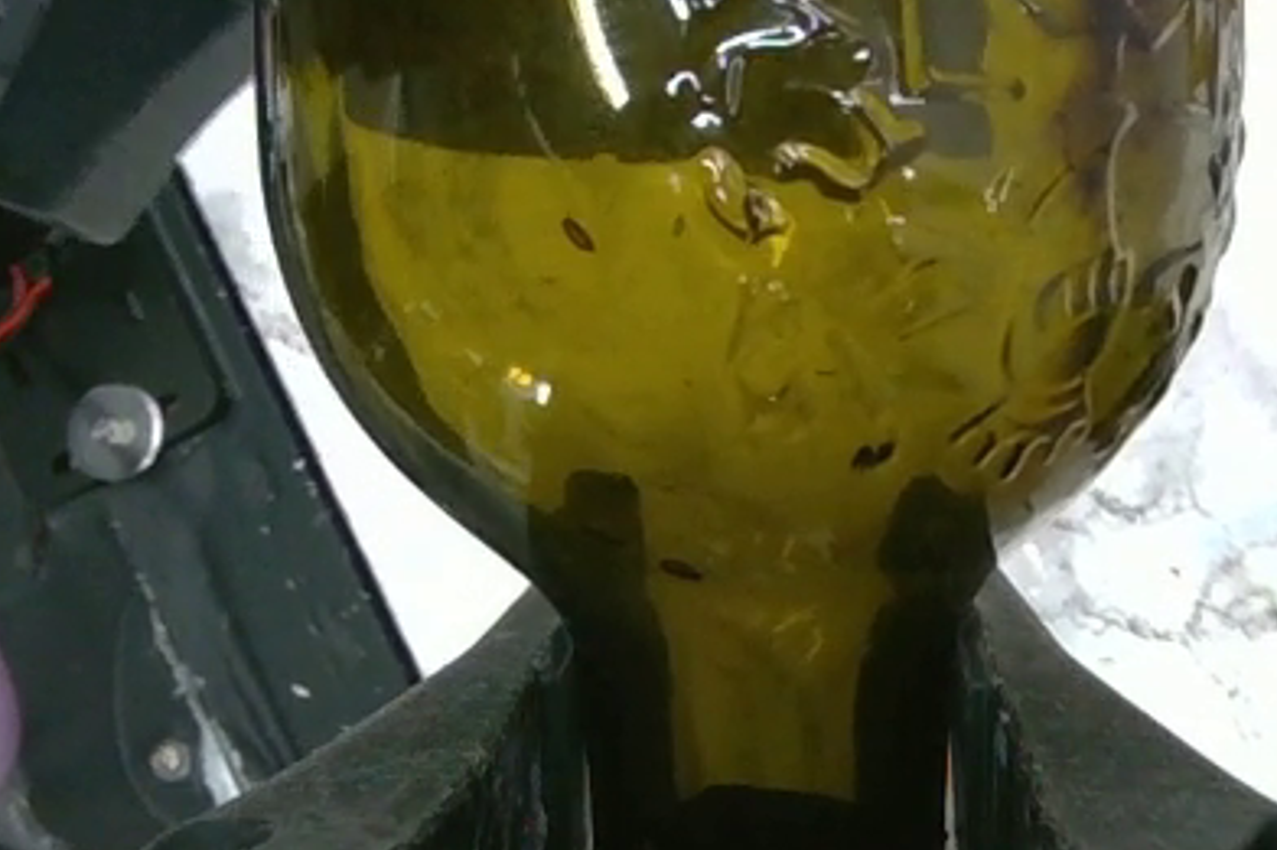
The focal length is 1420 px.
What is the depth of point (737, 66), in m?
0.095
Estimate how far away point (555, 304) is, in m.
0.100
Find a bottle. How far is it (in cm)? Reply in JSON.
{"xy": [750, 34], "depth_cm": 9.5}
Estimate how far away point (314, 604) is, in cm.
42.5
